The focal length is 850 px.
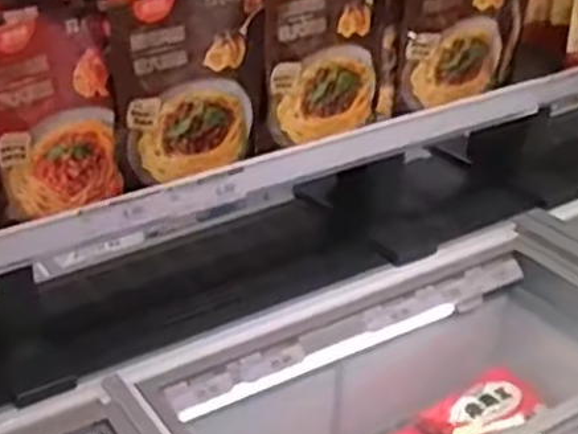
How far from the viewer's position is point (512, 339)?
1464 mm

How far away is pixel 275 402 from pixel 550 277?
1.764 ft

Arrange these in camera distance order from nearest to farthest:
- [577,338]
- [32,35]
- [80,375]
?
[32,35] < [80,375] < [577,338]

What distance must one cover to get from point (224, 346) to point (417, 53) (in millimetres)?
445

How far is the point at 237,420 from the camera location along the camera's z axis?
3.664 ft

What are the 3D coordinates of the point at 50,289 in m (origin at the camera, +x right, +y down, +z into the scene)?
(-0.331, 0.100, 1.148)

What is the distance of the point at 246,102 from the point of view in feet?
3.219

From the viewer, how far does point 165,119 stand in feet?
2.968

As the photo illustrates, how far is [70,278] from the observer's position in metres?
1.187

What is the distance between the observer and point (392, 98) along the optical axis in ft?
3.665

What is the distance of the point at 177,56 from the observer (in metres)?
0.886

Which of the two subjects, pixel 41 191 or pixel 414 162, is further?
pixel 414 162

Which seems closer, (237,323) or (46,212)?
(46,212)

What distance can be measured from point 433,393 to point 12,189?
0.831 m

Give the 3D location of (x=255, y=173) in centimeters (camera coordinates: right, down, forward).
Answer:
(-4.1, -5.0, 99.7)

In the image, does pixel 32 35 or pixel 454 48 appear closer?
pixel 32 35

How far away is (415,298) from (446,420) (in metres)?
0.195

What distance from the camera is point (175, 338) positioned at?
3.819 feet

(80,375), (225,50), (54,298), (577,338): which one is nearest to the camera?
(225,50)

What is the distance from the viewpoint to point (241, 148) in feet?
3.241

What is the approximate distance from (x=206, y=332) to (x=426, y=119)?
39.9 centimetres

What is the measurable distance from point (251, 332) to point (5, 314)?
1.085ft

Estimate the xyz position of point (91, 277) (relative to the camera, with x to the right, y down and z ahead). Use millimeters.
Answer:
(-286, 87, 1202)
